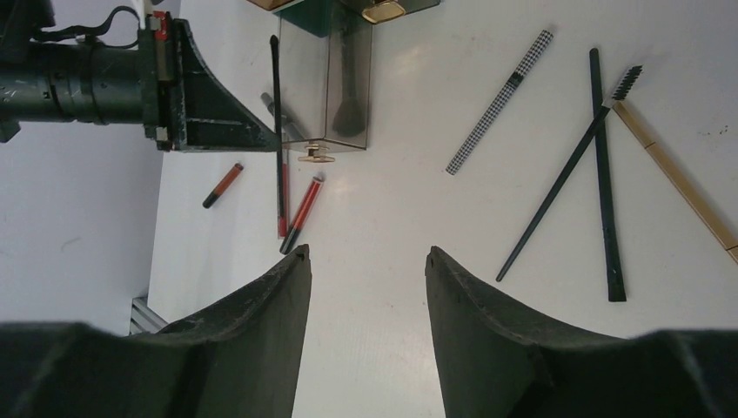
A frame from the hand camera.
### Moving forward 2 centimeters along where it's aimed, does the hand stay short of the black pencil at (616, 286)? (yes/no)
Yes.

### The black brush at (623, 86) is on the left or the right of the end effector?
Right.

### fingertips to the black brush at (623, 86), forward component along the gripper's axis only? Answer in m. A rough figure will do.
0.13 meters.

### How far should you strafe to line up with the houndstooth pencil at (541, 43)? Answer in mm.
Right 131 millimeters.

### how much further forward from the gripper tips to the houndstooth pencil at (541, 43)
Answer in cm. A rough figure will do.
19 centimeters.

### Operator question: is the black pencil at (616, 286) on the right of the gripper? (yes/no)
Yes.

